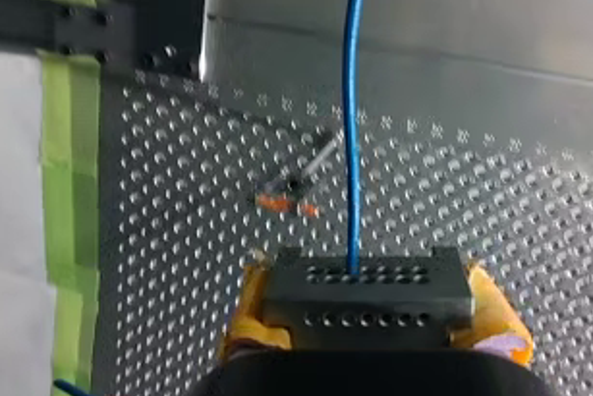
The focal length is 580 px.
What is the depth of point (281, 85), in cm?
45.4
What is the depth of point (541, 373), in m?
0.506
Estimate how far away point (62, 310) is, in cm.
55.0
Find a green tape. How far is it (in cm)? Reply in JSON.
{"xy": [70, 151], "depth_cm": 49.6}
